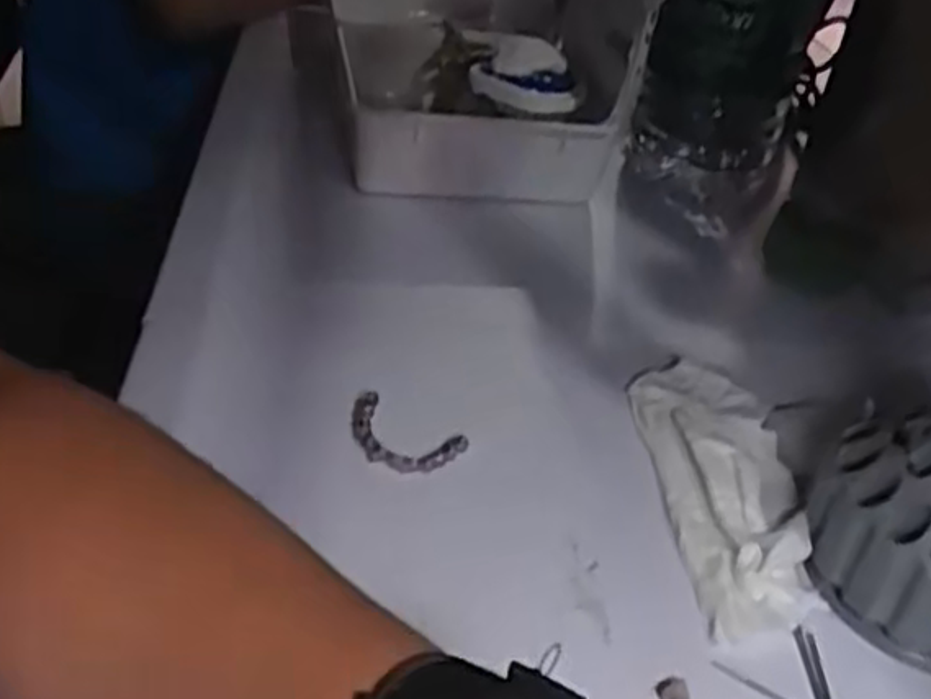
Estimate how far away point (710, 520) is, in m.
0.441
